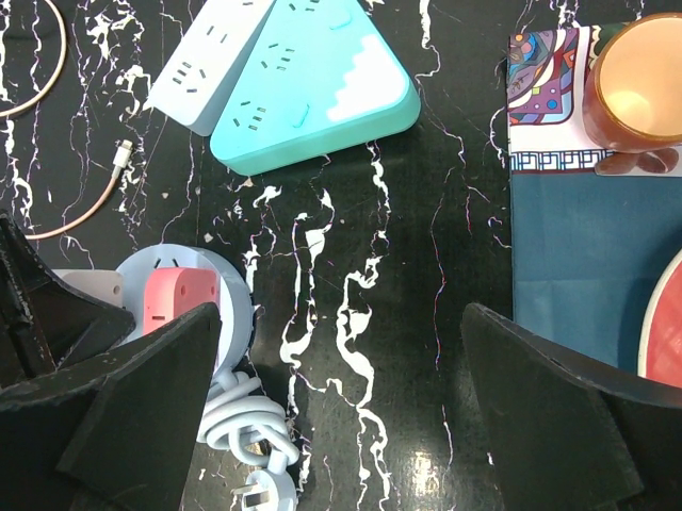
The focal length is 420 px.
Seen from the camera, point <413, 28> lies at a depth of 28.7 centimeters.
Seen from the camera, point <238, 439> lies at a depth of 25.4 centimeters.
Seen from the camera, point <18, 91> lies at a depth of 34.3 centimeters.
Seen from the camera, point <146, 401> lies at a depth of 9.5 centimeters.
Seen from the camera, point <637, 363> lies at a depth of 24.2 centimeters.
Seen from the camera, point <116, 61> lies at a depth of 32.8 centimeters.
